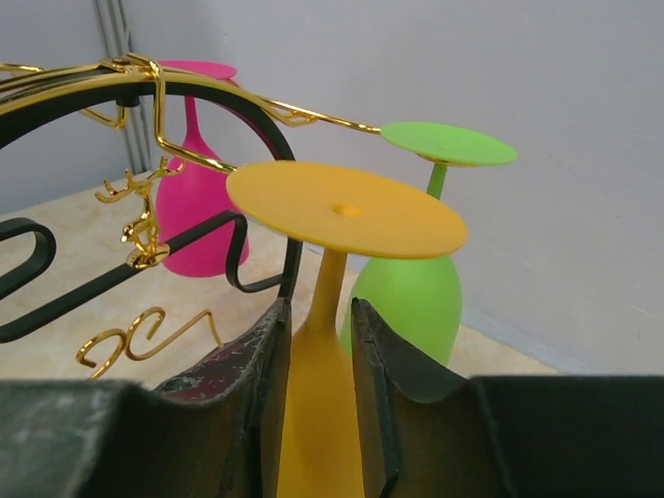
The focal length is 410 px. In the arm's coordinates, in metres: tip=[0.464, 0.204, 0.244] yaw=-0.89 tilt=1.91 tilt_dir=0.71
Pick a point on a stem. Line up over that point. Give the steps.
Stem: at (437, 181)
Spot straight below the gripper: (321, 307)
Error right in the picture: about 0.063 m
Error up in the picture: about 0.100 m
Picture right, in the arm's axes = (cos(yaw), sin(yaw)) = (cos(-0.89), sin(-0.89)) = (0.629, -0.777)
Picture up, in the arm's axes = (-sin(yaw), cos(yaw)) = (0.777, 0.629)
Move = error right * picture right + error up * picture up = 0.063 * (0.629, -0.777) + 0.100 * (0.777, 0.629) = (0.117, 0.014) m
Goal = tip + move = (0.464, 0.204) + (0.117, 0.014) = (0.581, 0.218) m
Distance to move = sqrt(0.117^2 + 0.014^2) = 0.118 m
Lined up before the move (within 0.02 m)? 0.118 >= 0.02, so no
